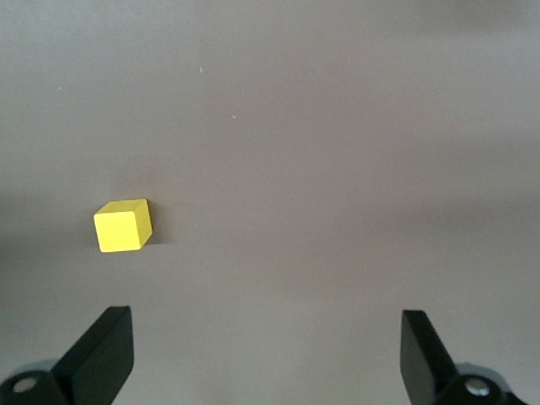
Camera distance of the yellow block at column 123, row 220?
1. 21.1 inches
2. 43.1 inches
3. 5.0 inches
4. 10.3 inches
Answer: 1
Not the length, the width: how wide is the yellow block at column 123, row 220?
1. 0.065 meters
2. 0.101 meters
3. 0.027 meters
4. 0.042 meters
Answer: 1
